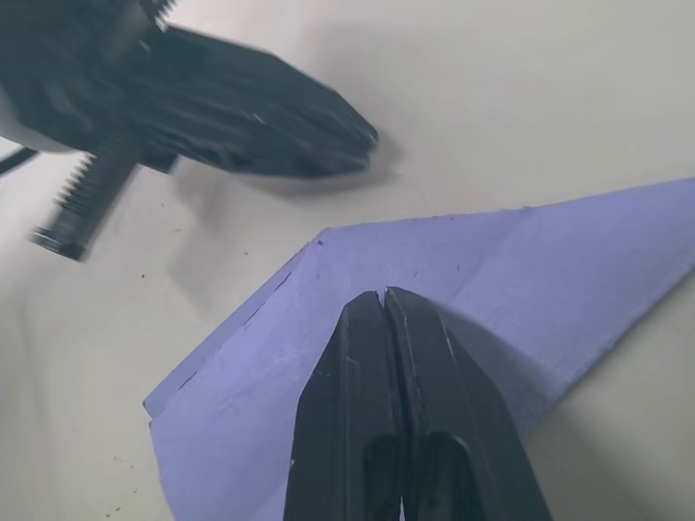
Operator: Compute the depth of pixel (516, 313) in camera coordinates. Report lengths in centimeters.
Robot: 8.9
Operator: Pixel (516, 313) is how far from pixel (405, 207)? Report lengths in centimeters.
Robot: 4.2
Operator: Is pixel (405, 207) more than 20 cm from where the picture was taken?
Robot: no
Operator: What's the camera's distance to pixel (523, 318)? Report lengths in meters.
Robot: 0.088
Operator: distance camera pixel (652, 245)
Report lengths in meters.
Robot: 0.080
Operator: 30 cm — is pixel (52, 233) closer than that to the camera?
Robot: yes
